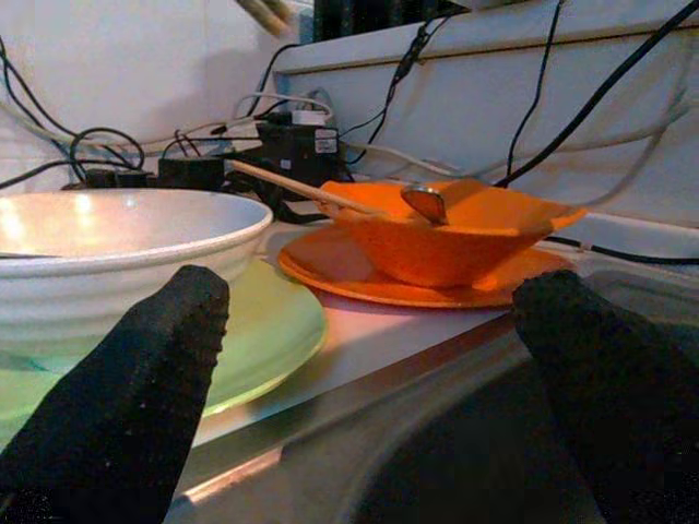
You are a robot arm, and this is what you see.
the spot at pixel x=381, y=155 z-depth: 25.7in
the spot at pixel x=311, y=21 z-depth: 33.6in
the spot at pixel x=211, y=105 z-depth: 30.5in
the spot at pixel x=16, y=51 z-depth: 23.3in
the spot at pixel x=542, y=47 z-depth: 17.3in
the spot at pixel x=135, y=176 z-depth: 22.0in
